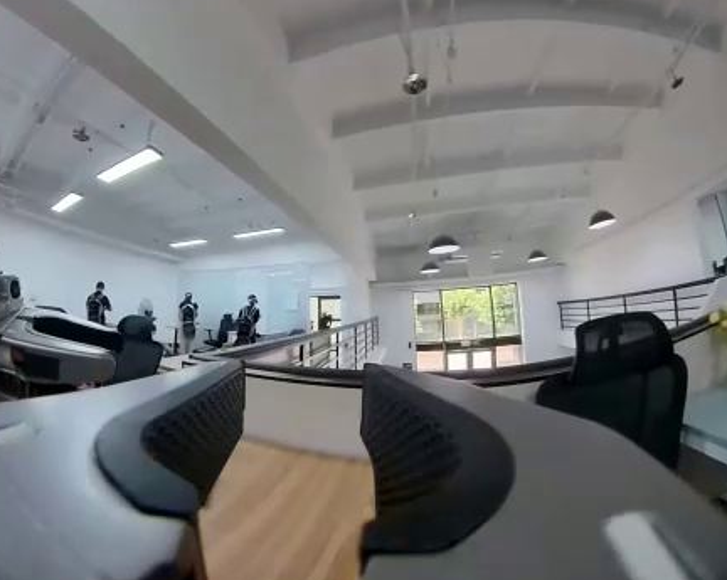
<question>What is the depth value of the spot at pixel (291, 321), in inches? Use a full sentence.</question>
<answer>The spot at pixel (291, 321) is at a depth of 217.9 inches.</answer>
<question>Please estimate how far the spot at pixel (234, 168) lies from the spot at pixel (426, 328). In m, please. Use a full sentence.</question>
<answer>The real-world distance between the spot at pixel (234, 168) and the spot at pixel (426, 328) is approximately 6.386 meters.</answer>
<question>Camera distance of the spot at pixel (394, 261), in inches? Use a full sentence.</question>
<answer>The camera is separated from the spot at pixel (394, 261) by 274.1 inches.</answer>
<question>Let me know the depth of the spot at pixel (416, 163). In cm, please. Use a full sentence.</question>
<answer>The z-distance from the camera to the spot at pixel (416, 163) is 416.0 centimeters.</answer>
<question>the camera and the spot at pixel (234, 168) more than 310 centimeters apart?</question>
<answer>no</answer>
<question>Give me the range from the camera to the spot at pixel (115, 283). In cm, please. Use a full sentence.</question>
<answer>Along the camera's viewing axis, the spot at pixel (115, 283) is 426.7 centimeters out.</answer>
